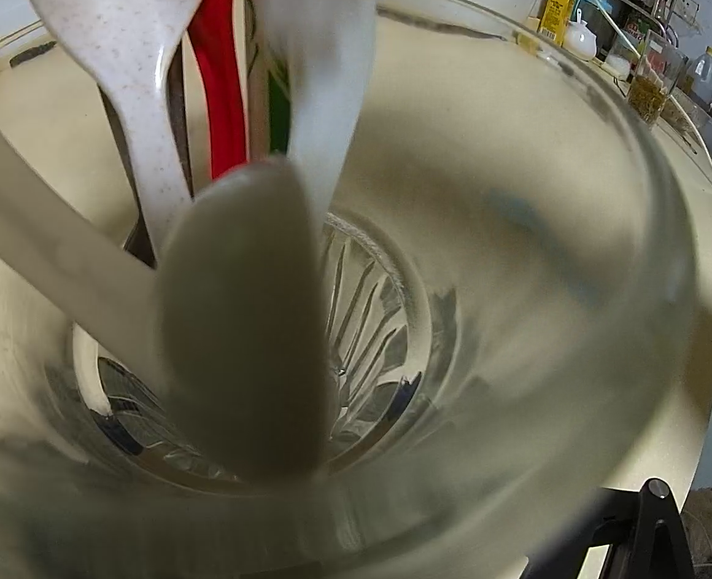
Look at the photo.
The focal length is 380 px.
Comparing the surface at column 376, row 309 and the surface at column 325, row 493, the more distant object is the surface at column 376, row 309.
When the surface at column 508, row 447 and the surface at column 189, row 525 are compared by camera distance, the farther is the surface at column 508, row 447.
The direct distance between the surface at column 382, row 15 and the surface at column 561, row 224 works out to 38.5 cm.
